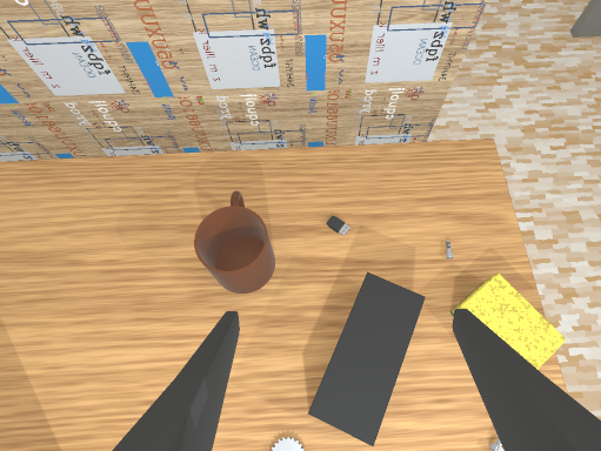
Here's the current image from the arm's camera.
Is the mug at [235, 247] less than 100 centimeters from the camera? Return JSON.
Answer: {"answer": true}
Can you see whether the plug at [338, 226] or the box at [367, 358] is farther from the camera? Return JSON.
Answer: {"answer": "plug"}
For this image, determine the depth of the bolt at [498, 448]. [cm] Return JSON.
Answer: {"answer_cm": 39.7}
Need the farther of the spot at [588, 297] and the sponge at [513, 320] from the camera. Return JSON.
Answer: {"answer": "spot at [588, 297]"}
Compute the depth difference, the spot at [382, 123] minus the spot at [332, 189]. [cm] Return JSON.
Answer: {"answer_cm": 31.0}
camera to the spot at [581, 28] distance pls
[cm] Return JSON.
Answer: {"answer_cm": 186.4}
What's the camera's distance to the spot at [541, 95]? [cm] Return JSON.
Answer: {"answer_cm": 177.2}
